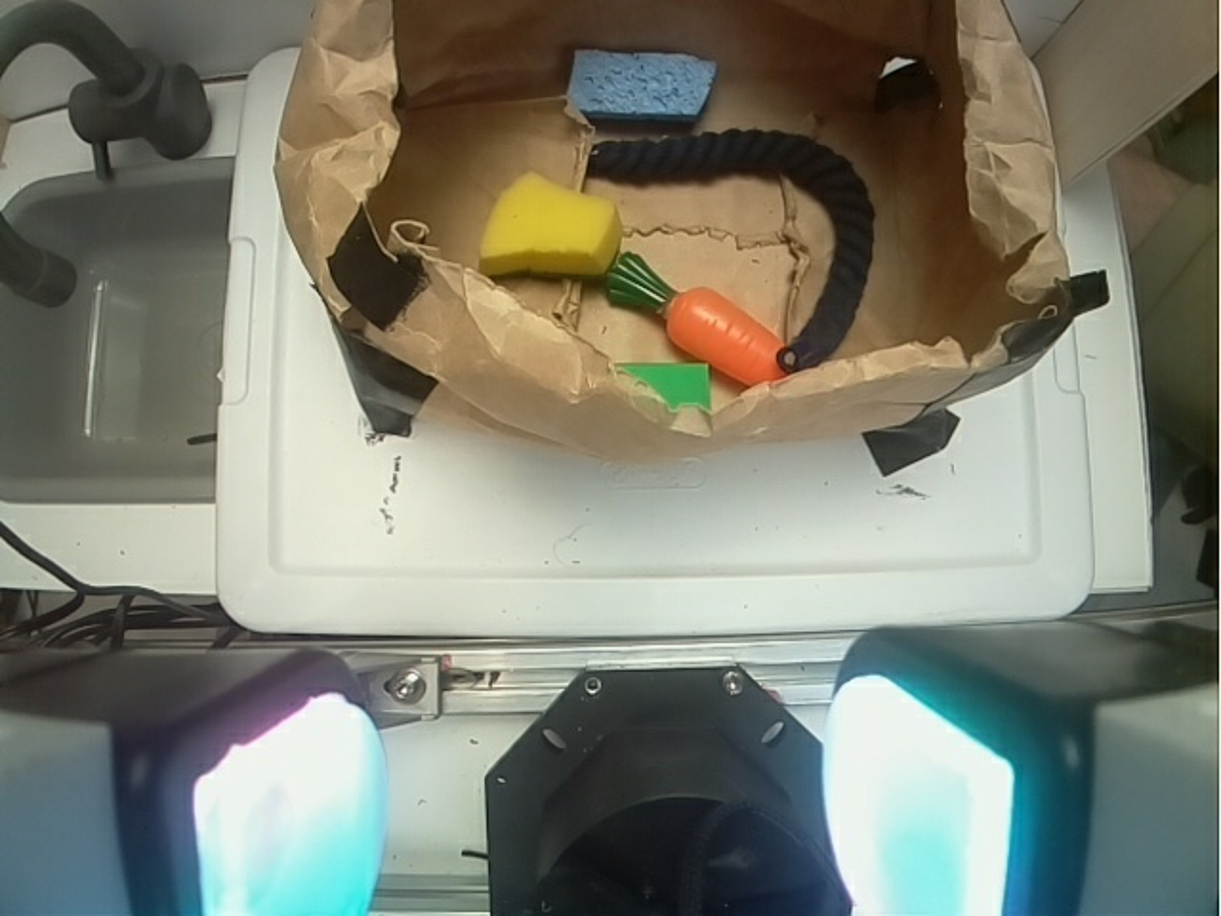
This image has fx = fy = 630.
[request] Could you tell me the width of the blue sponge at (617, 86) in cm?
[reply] 2.8
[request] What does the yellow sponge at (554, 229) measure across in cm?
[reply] 3.9
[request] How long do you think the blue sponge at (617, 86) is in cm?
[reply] 6.4
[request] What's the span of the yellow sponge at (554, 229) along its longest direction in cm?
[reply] 5.7
